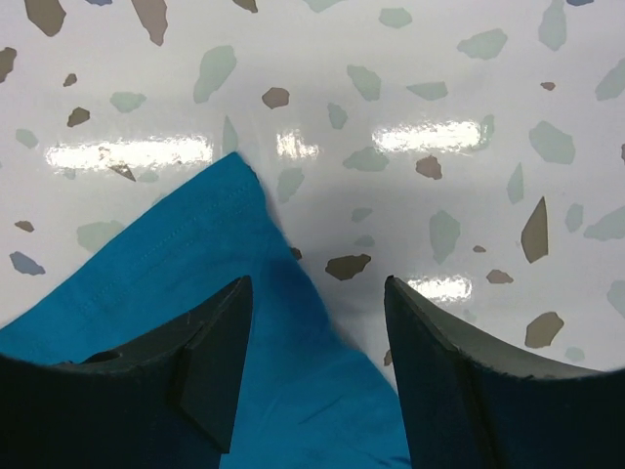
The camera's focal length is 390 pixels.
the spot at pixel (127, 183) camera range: 158 mm
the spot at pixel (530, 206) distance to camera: 155 mm
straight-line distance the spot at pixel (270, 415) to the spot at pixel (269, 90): 146 mm
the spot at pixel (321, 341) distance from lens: 173 mm
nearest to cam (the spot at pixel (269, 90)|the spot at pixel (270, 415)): the spot at pixel (269, 90)
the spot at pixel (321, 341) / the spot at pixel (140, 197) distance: 100 mm
